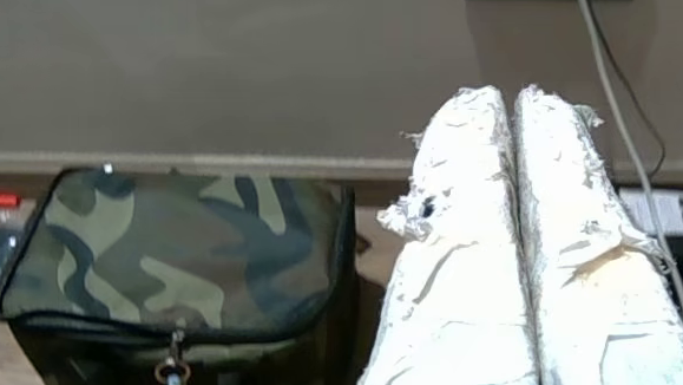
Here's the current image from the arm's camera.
[request] What margin of depth does the surface at (119, 145) have over the surface at (208, 208)? A rough figure will do. Tell me briefly.
[reply] Just about 22 centimeters.
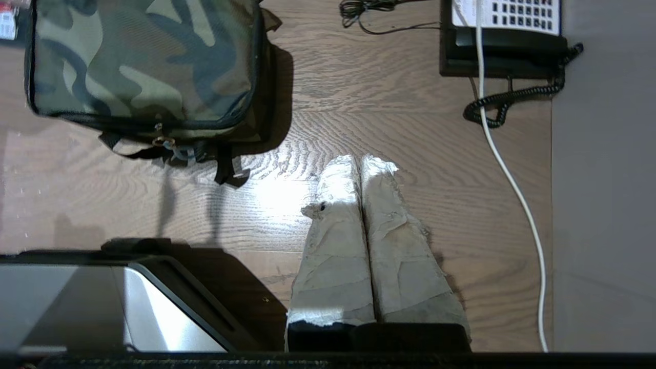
[request] What margin of depth does the surface at (83, 216) have over the surface at (633, 85)? A rough figure will do. Tell me briefly.
[reply] Just about 18 centimeters.
